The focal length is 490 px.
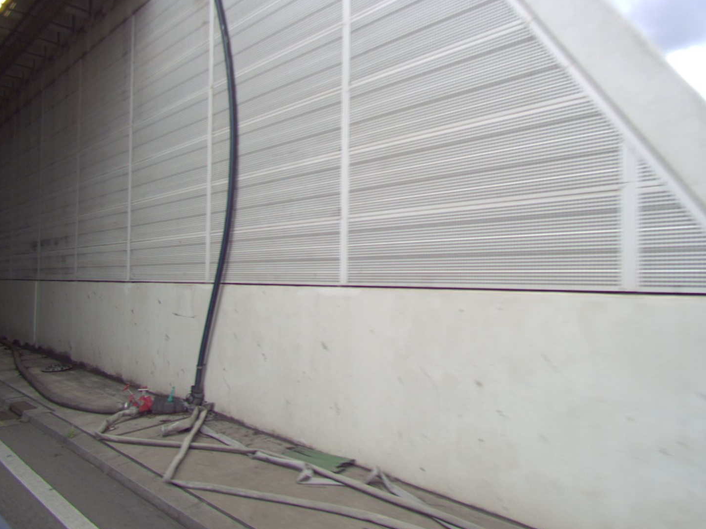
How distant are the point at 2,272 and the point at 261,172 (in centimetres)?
950

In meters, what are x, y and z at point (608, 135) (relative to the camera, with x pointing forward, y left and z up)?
(2.44, -1.29, 0.63)

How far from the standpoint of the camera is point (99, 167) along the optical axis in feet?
23.5

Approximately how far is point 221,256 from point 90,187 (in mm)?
3795

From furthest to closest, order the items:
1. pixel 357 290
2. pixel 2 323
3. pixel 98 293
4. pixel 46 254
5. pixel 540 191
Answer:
pixel 2 323
pixel 46 254
pixel 98 293
pixel 357 290
pixel 540 191

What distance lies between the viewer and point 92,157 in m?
7.41

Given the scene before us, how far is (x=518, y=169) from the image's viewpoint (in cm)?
277

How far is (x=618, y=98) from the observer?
7.95 feet

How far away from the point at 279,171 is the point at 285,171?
10cm

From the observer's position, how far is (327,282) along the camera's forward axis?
12.6 feet

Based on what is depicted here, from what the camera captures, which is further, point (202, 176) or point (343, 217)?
point (202, 176)

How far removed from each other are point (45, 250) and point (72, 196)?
1.65 m

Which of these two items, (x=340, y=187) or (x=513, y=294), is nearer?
(x=513, y=294)

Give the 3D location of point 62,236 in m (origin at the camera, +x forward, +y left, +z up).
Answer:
(8.24, 4.78, 0.44)

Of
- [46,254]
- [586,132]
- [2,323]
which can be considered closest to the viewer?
[586,132]

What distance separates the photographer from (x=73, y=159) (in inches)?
315

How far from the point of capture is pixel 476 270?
2.95 meters

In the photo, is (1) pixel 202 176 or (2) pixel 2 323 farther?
(2) pixel 2 323

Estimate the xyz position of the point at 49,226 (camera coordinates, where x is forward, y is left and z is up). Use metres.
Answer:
(8.76, 5.30, 0.64)

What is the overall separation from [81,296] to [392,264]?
19.8ft

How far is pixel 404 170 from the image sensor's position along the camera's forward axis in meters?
3.30

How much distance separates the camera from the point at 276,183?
4.33 metres

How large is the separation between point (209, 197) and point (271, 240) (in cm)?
110
